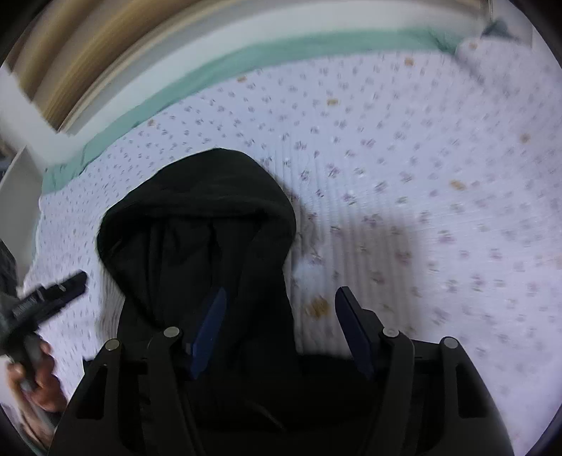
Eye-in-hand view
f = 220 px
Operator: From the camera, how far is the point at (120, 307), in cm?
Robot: 26.0
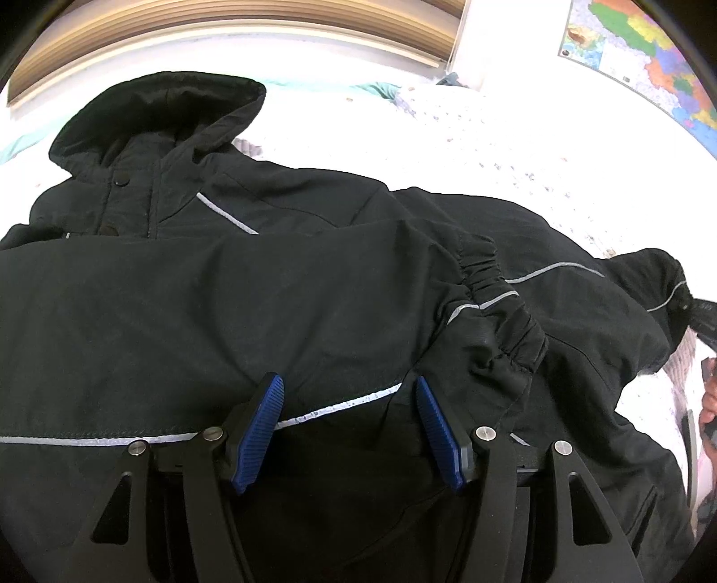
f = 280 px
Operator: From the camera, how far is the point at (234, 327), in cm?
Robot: 12.3
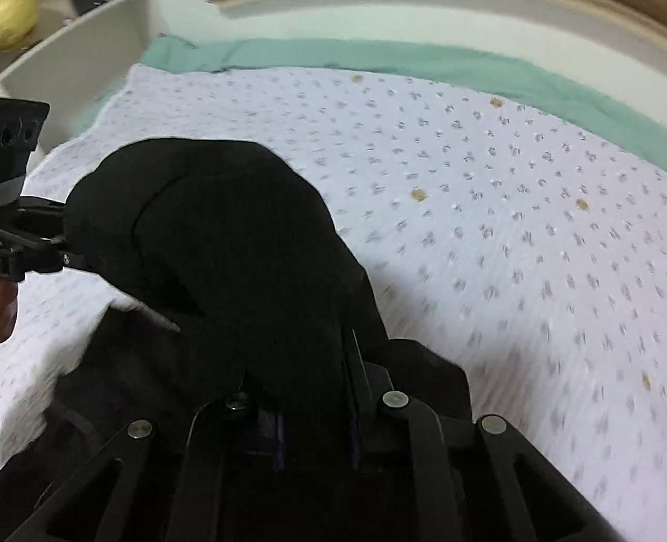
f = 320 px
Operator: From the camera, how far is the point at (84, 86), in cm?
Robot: 68.2
